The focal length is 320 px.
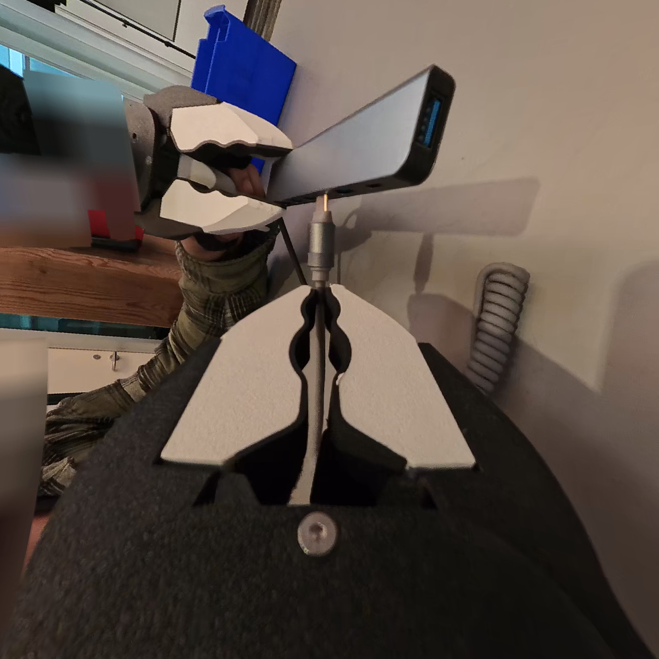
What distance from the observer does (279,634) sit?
0.042m

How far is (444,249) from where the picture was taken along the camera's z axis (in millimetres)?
194

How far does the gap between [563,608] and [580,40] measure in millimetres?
212

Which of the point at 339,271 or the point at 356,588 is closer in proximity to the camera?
the point at 356,588

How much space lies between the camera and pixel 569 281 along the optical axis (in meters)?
0.140

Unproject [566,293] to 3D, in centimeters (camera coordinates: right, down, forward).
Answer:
(10.2, -1.6, 14.1)

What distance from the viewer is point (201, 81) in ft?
1.716

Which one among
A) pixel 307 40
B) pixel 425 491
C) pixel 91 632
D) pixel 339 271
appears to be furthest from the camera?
pixel 307 40

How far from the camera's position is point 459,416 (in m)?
0.075

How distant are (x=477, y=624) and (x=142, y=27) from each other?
200.63 inches

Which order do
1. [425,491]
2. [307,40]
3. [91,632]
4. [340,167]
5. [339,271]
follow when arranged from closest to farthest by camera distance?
[91,632] < [425,491] < [340,167] < [339,271] < [307,40]

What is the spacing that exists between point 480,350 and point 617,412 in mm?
52

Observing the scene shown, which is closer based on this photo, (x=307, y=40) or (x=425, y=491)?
(x=425, y=491)

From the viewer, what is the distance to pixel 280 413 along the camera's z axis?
2.90 inches

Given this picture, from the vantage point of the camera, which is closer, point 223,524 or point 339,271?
point 223,524

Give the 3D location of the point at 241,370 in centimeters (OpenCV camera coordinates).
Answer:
(-2.3, 1.0, 8.4)

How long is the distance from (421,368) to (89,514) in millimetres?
76

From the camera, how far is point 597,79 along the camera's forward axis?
0.447 feet

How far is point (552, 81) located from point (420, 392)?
6.85 inches

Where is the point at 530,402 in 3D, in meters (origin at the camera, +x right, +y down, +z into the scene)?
(0.090, 0.032, 0.150)

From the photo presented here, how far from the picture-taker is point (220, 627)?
0.042 meters

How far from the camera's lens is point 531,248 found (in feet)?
0.506

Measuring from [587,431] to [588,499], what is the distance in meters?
0.025
